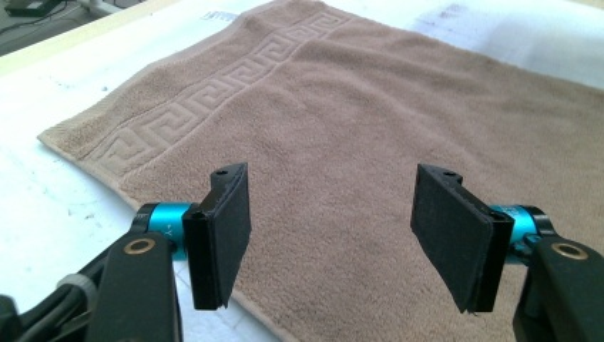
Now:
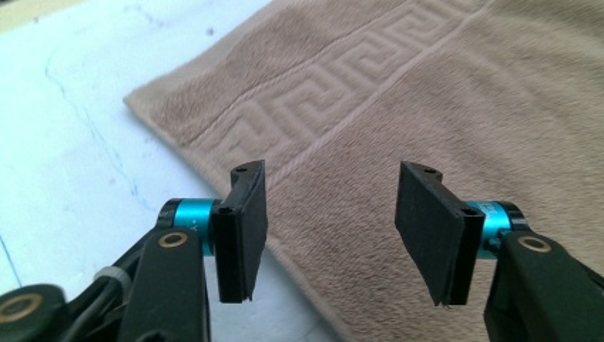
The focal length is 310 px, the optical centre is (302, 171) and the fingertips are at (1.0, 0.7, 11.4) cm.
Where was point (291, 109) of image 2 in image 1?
[154, 130]
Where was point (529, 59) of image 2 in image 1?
[308, 86]
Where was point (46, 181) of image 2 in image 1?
out of view
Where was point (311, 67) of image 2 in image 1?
[170, 104]
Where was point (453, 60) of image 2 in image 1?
[260, 91]
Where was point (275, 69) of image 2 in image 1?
[144, 107]
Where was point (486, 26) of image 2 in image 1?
[287, 68]
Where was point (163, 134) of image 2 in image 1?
[66, 155]
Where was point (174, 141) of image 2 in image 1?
[73, 158]
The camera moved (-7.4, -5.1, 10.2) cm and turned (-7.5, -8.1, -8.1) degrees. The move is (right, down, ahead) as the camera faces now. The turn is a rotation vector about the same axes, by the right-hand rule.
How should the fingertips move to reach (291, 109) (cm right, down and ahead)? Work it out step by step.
Same point in image 1: (154, 130)
Lens distortion: small
Corrected for the turn = (154, 130) rotated by (7.5, 8.1, 8.1) degrees = (211, 74)
Parallax in x = 211 - 291 = -80 px
Pixels from centre = 211 - 302 = -91 px
Depth = (focal length * move right - pixels from centre * move ahead) / parallax = (310 * (-7.4) - (-91) * 10.2) / (-80) = (-2294 - (-928.2)) / (-80) = -1365.8 / (-80) = 17.1 cm
Right of the camera = (x - centre x) * depth / focal length = (291 - 302) * 17.1 / 310 = -0.6 cm
Down from the camera = (y - centre y) * depth / focal length = (109 - 171) * 17.1 / 310 = -3.4 cm
From the fingertips = (right, down, depth) - fingertips = (-0.6, -3.4, 17.1) - (1.0, 0.7, 11.4) = (-1.6, -4.1, 5.7) cm
Would closing now pinch that exact spot? no
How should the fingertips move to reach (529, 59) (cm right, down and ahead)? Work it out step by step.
Same point in image 1: (308, 86)
Lens distortion: small
Corrected for the turn = (308, 86) rotated by (7.5, 8.1, 8.1) degrees = (369, 44)
Parallax in x = 369 - 529 = -160 px
Pixels from centre = 369 - 302 = 67 px
Depth = (focal length * move right - pixels from centre * move ahead) / parallax = (310 * (-7.4) - 67 * 10.2) / (-160) = (-2294 - 683.4) / (-160) = -2977.4 / (-160) = 18.6 cm
Right of the camera ≈ 13.8 cm
Down from the camera ≈ -6.8 cm
From the fingertips = (right, down, depth) - fingertips = (13.8, -6.8, 18.6) - (1.0, 0.7, 11.4) = (12.8, -7.5, 7.2) cm
Would closing now pinch that exact spot? no
